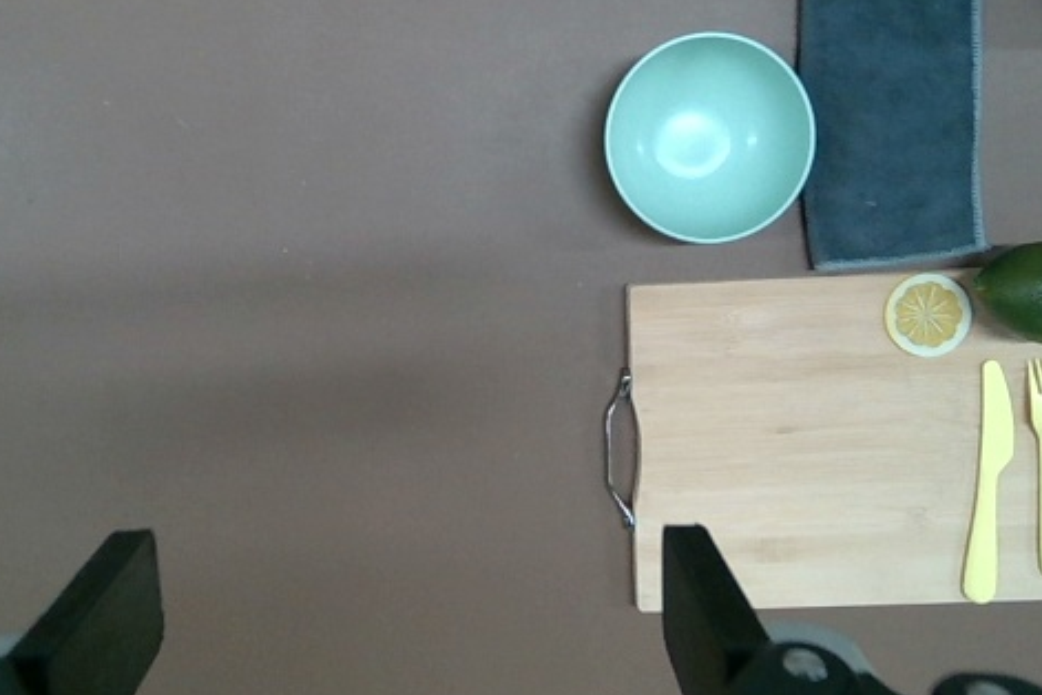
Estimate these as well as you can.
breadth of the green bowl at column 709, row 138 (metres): 0.132
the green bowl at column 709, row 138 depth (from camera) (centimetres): 58.4
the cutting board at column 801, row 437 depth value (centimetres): 59.7
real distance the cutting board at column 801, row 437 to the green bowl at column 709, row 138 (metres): 0.219
